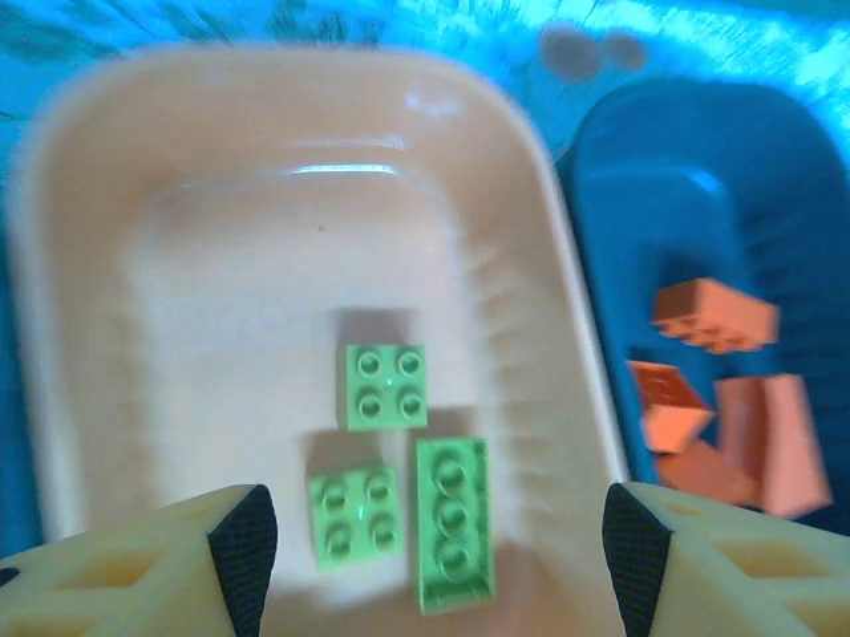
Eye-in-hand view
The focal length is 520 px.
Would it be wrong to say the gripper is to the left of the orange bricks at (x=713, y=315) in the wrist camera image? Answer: no
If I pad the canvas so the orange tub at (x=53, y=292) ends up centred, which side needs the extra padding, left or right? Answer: left
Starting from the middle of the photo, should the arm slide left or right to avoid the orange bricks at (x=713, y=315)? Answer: left
